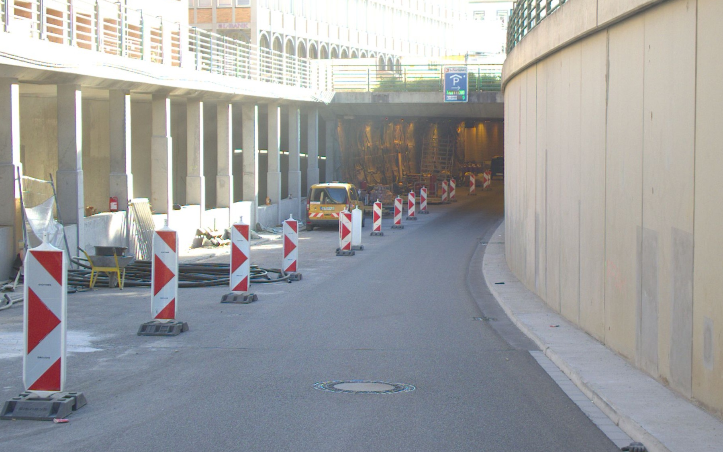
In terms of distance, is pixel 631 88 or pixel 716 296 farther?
pixel 631 88

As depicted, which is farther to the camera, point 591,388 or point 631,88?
point 631,88

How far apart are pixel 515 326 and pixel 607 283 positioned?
3149 mm

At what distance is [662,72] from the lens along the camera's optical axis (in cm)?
1138

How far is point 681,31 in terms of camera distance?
34.9ft

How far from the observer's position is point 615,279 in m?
13.8

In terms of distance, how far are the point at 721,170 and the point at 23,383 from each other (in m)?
5.95

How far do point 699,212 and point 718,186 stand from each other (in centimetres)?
65

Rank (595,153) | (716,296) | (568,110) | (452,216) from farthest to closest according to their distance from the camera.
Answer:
(452,216) → (568,110) → (595,153) → (716,296)

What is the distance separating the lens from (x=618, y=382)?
11.3 metres

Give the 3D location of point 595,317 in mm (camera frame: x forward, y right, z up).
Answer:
(15591, 2649, -1033)

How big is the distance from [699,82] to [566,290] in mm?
8570

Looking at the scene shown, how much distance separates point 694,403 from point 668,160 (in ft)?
6.90

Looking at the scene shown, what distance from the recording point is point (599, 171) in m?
15.0

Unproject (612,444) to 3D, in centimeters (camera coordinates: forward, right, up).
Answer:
(900, 164, -142)

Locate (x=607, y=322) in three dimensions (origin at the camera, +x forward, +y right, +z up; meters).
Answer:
(14.39, 2.57, -1.00)

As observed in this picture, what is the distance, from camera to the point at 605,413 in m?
10.2

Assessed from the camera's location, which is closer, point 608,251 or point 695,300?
point 695,300

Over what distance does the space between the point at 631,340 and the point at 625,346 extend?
1.14 ft

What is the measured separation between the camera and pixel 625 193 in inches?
520

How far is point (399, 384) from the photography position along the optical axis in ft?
38.6

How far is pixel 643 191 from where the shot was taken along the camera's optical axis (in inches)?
484

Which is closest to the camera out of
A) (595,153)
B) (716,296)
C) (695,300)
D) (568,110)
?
(716,296)
